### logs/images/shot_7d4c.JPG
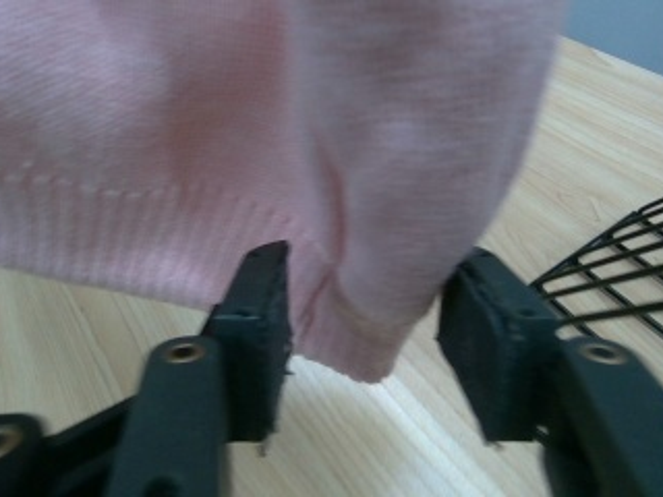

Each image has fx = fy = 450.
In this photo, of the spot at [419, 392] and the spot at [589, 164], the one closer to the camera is the spot at [419, 392].
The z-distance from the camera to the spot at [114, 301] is 27.8 cm.
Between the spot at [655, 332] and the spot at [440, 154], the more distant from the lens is the spot at [655, 332].
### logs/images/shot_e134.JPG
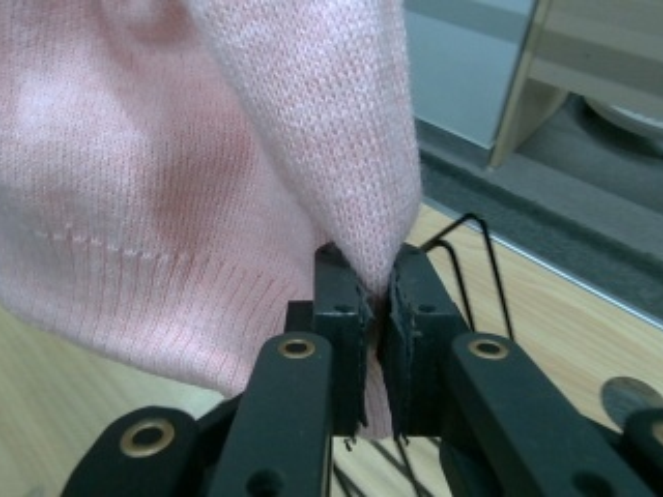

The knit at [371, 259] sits 9.2 cm from the camera.
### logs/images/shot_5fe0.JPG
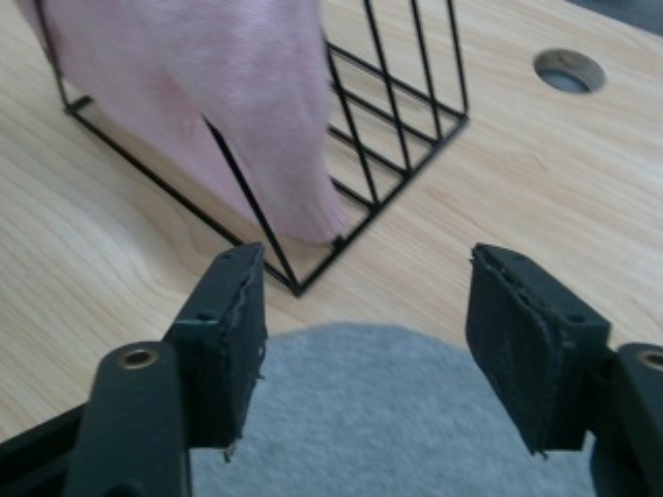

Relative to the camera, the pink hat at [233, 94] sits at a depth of 14.8 cm.
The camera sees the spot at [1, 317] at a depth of 20.2 cm.
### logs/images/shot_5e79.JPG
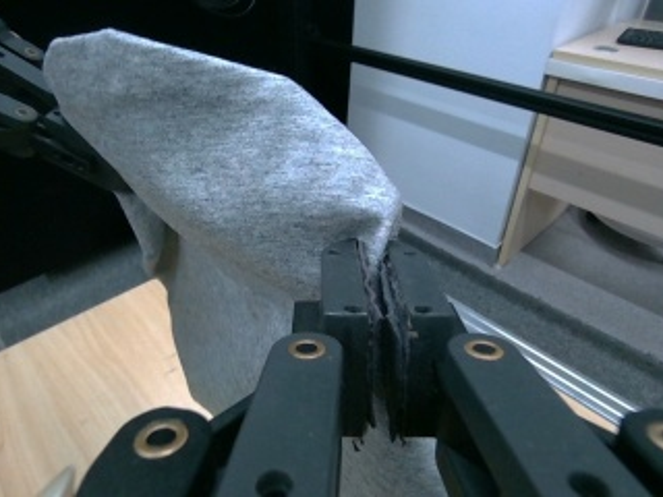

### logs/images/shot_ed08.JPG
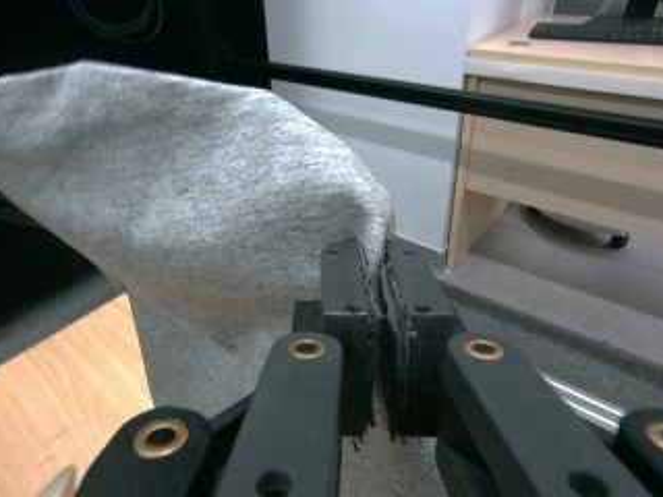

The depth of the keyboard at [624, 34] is 117.4 cm.
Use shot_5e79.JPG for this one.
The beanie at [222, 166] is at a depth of 11.9 cm.
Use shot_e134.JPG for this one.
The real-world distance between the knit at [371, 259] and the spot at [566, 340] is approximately 34.5 cm.
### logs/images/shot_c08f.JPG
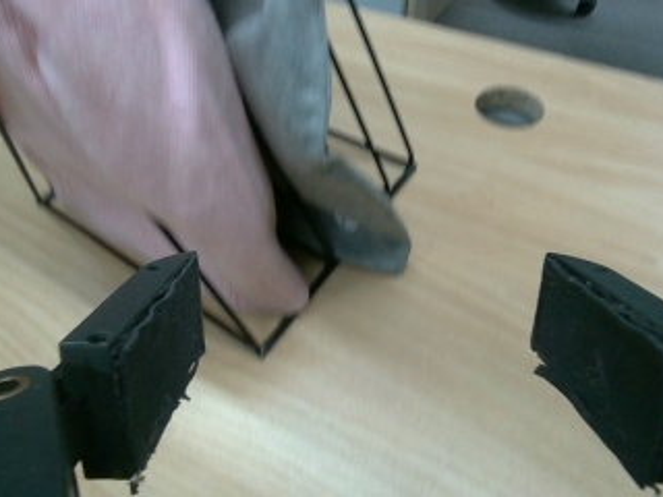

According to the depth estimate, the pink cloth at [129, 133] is 15.9 cm from the camera.
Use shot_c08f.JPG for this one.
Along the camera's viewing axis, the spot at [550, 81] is 35.0 cm out.
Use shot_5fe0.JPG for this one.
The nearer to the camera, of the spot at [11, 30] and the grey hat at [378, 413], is the grey hat at [378, 413].
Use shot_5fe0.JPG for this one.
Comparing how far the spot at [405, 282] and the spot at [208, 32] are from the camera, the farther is the spot at [405, 282].
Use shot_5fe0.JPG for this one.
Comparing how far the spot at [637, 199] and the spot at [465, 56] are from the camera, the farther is the spot at [465, 56].
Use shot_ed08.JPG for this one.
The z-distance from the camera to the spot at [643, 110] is 100.3 cm.
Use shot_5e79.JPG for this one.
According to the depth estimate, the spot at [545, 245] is 171.2 cm from the camera.
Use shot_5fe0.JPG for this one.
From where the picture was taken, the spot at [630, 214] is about 24.8 cm away.
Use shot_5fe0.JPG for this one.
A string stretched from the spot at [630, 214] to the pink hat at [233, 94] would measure 22.4 cm.
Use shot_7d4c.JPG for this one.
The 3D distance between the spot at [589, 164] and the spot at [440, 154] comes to 30.7 cm.
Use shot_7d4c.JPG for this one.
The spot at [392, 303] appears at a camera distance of 9.3 cm.
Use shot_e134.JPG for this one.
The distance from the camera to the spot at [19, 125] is 11.1 cm.
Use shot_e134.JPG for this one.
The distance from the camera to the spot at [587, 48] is 113.3 cm.
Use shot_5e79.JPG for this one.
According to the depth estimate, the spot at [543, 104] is 96.6 cm from the camera.
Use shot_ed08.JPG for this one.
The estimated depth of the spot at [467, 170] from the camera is 138.4 cm.
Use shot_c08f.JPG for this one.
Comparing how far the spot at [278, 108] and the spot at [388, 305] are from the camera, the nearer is the spot at [278, 108].
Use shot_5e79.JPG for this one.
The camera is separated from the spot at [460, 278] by 156.3 cm.
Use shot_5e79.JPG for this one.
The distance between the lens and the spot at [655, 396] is 118.0 cm.
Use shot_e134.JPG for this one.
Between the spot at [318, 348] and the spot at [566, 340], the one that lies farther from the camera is the spot at [566, 340].
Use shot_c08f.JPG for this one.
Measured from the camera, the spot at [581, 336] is 8.2 cm away.
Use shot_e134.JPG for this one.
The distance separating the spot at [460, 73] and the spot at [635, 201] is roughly 66.2 cm.
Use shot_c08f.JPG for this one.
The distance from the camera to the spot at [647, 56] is 137.0 cm.
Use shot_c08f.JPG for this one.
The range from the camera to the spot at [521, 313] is 23.1 cm.
